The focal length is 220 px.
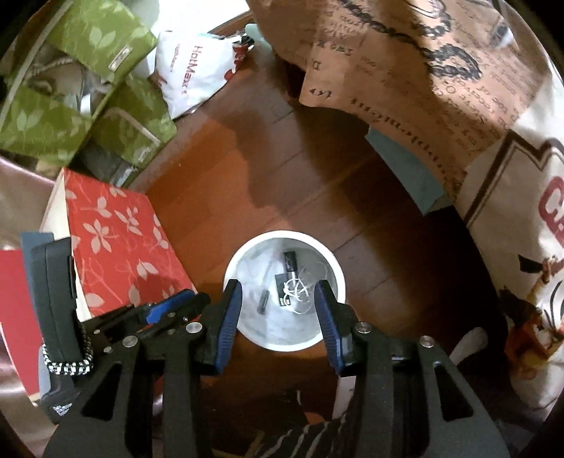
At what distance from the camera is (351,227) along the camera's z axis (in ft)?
1.539

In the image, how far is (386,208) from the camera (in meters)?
0.451

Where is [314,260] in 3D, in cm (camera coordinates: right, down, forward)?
(8.3, 5.8, 45.4)

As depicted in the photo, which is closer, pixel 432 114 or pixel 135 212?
pixel 432 114

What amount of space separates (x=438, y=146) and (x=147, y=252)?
0.562 m

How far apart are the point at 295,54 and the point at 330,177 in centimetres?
30.2

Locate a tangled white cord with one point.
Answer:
(298,289)

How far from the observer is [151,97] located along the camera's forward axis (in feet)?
1.610

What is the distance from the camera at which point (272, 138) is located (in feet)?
1.770

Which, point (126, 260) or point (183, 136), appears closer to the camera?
point (126, 260)

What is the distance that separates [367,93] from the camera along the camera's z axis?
16.2 cm

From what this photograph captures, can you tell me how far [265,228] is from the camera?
1.700 ft

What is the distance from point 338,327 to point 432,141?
7.17 inches

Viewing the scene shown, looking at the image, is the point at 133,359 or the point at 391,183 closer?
the point at 133,359

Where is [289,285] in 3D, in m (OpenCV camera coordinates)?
(0.032, 0.115, 0.466)

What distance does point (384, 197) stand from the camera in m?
0.454

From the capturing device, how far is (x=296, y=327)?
1.255 ft

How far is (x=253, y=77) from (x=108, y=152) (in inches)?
20.91
